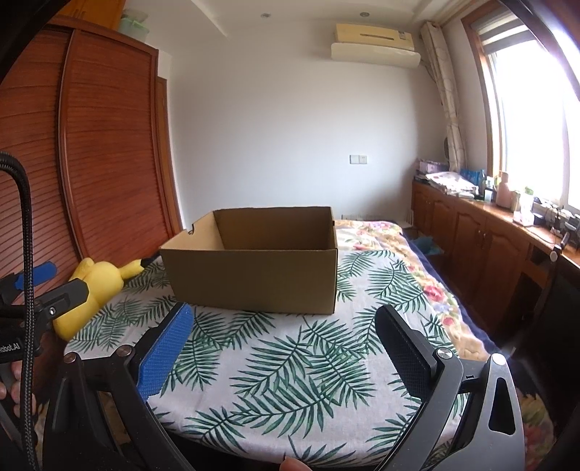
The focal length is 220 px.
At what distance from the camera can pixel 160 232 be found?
1.253 metres

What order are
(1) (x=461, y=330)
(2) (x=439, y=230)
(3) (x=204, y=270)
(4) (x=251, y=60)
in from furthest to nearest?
(4) (x=251, y=60)
(2) (x=439, y=230)
(1) (x=461, y=330)
(3) (x=204, y=270)

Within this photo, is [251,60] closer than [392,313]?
No

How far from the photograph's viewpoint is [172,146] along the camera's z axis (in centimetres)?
207.5

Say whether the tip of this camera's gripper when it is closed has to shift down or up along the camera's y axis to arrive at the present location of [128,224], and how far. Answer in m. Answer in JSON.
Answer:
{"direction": "up", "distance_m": 0.121}

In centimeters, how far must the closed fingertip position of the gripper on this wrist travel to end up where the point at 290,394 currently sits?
17.5

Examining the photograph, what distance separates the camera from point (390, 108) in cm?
171.1

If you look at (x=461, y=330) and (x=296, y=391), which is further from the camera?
(x=461, y=330)

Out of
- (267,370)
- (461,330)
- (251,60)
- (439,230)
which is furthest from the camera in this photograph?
(251,60)

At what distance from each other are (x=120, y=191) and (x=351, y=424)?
1239mm

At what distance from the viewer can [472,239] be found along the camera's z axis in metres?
1.065

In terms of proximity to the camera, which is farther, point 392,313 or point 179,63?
point 179,63

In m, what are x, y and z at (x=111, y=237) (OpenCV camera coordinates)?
(-0.826, -0.015, 0.839)

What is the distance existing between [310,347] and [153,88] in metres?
1.576

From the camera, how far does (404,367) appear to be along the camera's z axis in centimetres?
7.0

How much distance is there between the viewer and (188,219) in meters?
2.398

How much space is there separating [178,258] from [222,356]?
0.580ft

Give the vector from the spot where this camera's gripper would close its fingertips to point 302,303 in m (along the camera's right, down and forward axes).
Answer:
(0.029, 0.065, 0.219)

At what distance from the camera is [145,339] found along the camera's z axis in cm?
7.1

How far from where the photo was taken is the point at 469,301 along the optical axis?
1.077 metres

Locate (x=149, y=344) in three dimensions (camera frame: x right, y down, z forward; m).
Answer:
(-0.053, 0.041, 0.070)

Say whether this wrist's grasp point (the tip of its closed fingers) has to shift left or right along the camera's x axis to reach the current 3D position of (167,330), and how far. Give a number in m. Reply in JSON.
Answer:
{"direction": "left", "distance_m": 0.051}

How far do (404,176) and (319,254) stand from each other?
2.127 m

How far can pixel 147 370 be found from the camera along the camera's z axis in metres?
0.060

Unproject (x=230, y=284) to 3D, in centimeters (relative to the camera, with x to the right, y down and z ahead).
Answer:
(-8.8, 7.3, 35.3)

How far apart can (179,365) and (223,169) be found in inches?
84.13

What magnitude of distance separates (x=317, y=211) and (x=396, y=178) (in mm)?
1885
